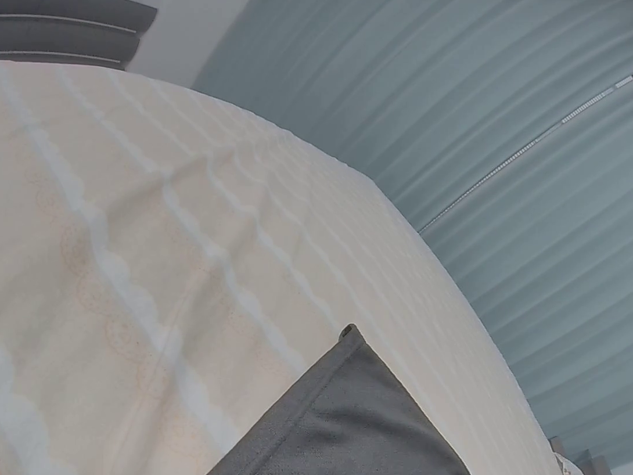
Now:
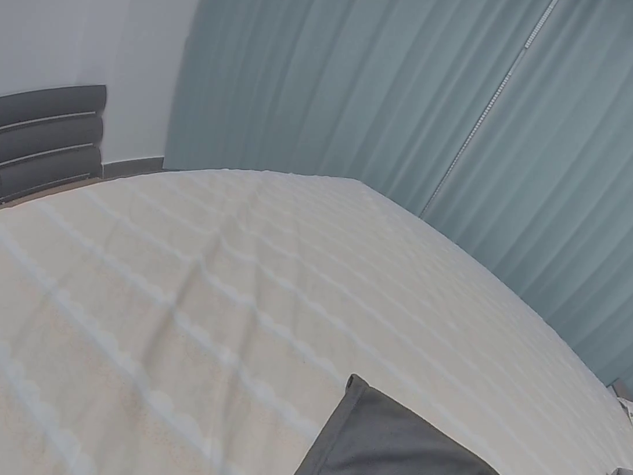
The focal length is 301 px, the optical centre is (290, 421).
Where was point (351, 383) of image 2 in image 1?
[348, 332]
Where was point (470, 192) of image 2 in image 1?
[471, 225]
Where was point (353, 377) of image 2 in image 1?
[351, 327]
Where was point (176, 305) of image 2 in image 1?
[168, 184]
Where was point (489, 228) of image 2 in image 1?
[478, 264]
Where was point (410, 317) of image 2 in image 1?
[404, 303]
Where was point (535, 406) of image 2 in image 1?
[497, 429]
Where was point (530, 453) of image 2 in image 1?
[493, 471]
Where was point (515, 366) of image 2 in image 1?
[485, 387]
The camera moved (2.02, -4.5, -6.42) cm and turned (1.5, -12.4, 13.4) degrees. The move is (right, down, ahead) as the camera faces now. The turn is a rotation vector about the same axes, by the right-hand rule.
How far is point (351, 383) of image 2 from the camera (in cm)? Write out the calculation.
Match in image 1: (348, 332)
Lens distortion: small
Without the rotation = (348, 332) rotated by (-1.5, 12.4, -13.4) degrees = (395, 316)
Disparity in y = 316 - 383 = -67 px
Pixels from centre = 316 - 421 = -105 px
Depth = (focal length * move down - pixels from centre * move ahead) / disparity = (301 * (-4.5) - (-105) * (-6.42)) / (-67) = (-1354.5 - 674.1) / (-67) = -2028.6 / (-67) = 30.3 cm
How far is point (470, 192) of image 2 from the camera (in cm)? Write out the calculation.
Match in image 1: (471, 225)
Lens distortion: too large to triangulate
Depth: about 100.0 cm
